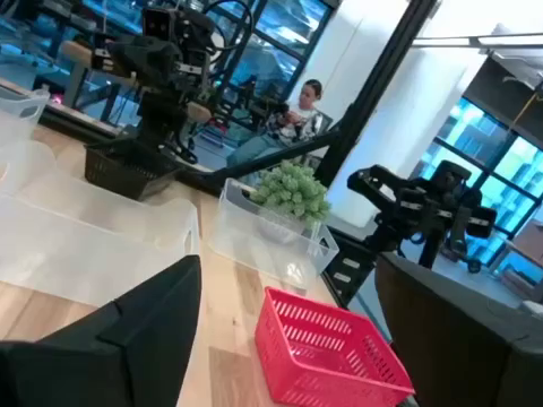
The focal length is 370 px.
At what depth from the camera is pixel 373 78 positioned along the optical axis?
2.436ft

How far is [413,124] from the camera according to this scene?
11.735 feet

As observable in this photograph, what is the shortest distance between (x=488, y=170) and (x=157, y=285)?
4800 millimetres

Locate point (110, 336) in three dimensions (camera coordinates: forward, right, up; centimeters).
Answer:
(5.9, -2.7, -2.2)

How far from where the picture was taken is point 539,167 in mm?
4160

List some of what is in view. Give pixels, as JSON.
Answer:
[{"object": "person", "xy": [307, 104]}]

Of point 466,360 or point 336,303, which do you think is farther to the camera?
point 336,303

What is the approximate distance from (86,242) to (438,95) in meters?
3.76

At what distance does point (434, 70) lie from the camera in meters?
3.47

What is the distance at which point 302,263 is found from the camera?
0.57 metres

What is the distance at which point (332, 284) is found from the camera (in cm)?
65.4

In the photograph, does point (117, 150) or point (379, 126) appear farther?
point (379, 126)

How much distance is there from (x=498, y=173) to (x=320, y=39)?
8.214 ft

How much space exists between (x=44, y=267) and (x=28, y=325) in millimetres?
50

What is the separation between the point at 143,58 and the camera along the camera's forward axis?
0.47 metres

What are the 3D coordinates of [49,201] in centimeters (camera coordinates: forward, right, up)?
(44.1, -27.7, 0.2)

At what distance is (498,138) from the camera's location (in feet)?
13.48

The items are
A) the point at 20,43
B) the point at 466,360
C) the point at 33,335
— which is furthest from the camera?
the point at 20,43
